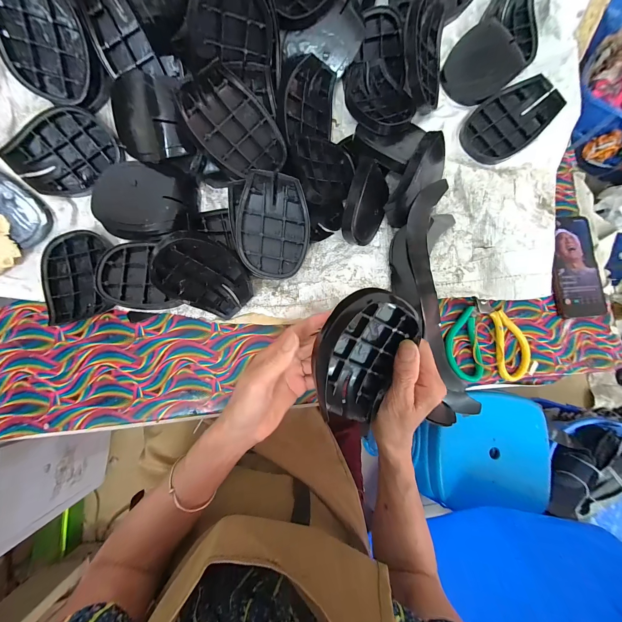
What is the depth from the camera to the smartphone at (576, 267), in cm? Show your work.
Edge pixels: (563, 217), (584, 317)
True size across the view ≈ 16.0 cm
Size in the image = sqrt((584 - 563)^2 + (317 - 217)^2) = 102 px
Focal length ≈ 260 px
Distance from the camera = focal length * true size / size in the image = 260 * 16.0 / 102 = 40.8 cm
